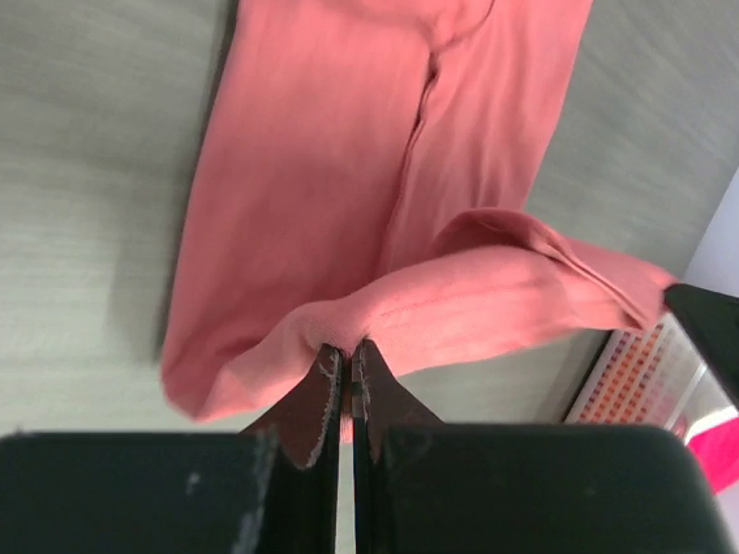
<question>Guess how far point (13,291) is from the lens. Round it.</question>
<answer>19 centimetres.</answer>
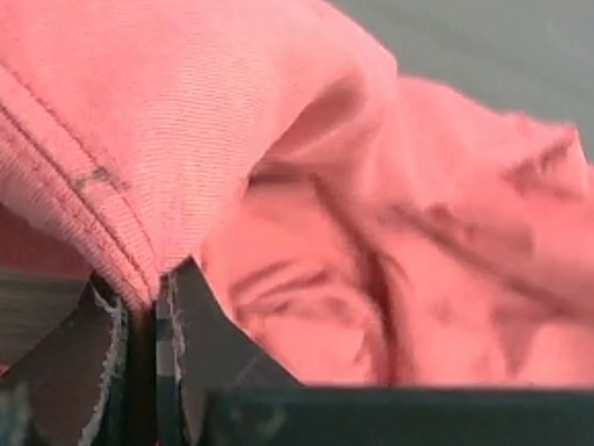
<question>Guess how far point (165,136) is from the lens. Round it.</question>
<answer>13 centimetres.</answer>
